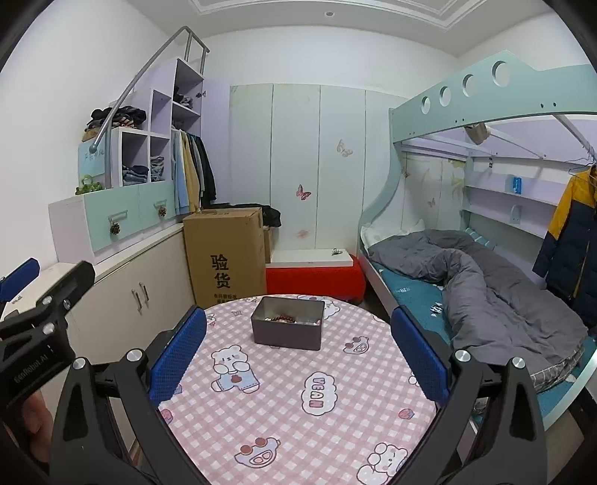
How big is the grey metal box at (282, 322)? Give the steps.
Actual size ≈ 14.2 cm
Edges: (250, 319), (322, 326)
Apparent size = √((322 - 250)² + (326 - 319)²) = 72 px
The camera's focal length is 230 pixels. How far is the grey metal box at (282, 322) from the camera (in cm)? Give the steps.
Depth = focal length · actual size / apparent size = 230 · 14.2 / 72 = 45.4 cm
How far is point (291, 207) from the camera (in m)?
1.936
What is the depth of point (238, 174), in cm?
184.3
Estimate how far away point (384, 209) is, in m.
1.925
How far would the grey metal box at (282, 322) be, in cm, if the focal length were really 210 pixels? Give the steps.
Depth = focal length · actual size / apparent size = 210 · 14.2 / 72 = 41.4 cm
